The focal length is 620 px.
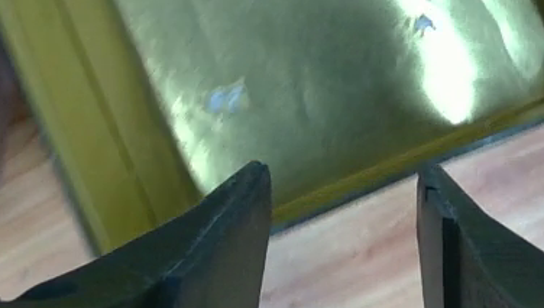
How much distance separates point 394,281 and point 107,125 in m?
0.12

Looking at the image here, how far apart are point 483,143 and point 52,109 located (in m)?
0.14

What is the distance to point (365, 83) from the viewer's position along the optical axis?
0.23 m

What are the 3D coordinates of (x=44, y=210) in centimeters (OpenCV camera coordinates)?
(-8.8, 2.1, 26.3)

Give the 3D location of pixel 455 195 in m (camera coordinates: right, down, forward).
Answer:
(0.034, 0.008, 0.113)

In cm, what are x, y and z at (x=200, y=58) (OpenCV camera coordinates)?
(-2.6, -3.7, 24.0)

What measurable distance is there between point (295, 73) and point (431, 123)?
54mm

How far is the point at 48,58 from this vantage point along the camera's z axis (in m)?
0.22

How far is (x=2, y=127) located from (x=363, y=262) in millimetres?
134

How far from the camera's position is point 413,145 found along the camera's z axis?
227 millimetres

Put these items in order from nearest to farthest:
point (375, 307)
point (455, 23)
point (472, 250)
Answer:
point (472, 250) < point (455, 23) < point (375, 307)

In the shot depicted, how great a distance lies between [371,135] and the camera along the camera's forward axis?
0.755ft

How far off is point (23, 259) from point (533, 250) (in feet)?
0.74

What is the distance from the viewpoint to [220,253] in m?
0.10

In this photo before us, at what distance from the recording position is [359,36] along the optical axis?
22.7 centimetres

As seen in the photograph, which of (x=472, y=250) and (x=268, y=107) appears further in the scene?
(x=268, y=107)

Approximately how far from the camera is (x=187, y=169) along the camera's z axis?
0.24 m

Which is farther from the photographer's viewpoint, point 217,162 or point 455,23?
point 217,162

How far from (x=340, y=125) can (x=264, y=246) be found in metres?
0.10

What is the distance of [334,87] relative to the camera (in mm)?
231

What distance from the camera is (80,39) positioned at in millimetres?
242

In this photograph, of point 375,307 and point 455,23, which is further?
point 375,307

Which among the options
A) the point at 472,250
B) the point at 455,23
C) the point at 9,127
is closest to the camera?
the point at 472,250
